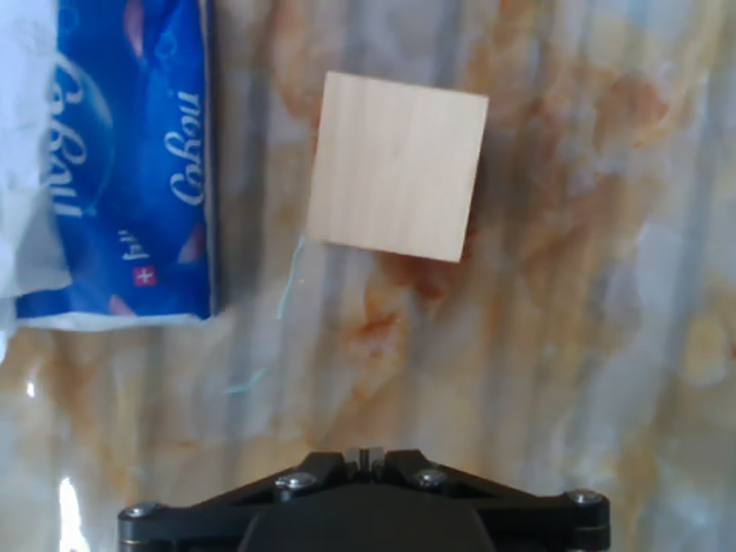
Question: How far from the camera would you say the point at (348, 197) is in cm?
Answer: About 25.3 cm.

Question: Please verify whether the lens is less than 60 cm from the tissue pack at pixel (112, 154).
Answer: Yes.

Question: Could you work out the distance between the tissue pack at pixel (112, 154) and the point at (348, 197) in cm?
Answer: About 9.6 cm.

